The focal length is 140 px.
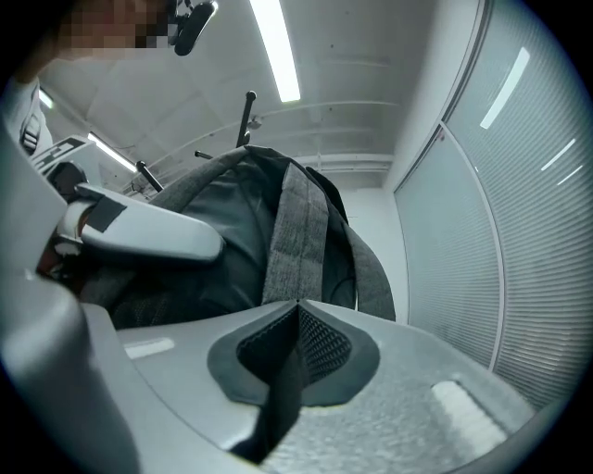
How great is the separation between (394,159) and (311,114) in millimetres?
1304

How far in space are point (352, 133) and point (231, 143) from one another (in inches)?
77.86

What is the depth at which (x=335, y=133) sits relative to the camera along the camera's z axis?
1.821m

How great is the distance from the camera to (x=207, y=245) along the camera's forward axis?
0.070m

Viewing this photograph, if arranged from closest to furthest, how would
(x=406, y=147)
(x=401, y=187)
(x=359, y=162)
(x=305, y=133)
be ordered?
(x=406, y=147), (x=401, y=187), (x=359, y=162), (x=305, y=133)

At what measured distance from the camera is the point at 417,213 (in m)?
1.113

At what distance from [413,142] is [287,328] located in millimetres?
1695

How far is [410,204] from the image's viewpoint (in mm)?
1227

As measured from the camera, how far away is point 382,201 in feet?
5.718

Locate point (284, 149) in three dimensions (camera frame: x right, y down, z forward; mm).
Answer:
(-200, -1395, 2098)

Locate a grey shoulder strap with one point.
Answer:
(298,232)

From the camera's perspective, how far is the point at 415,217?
1147 millimetres

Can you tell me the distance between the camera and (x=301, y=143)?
201.7 cm

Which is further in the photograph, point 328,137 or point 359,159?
point 328,137

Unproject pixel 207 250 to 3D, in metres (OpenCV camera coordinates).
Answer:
(-0.050, 0.009, 0.069)

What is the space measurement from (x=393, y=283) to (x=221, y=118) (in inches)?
131.77

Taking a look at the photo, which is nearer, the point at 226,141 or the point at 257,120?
the point at 257,120

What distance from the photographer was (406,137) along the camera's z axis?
1049 millimetres
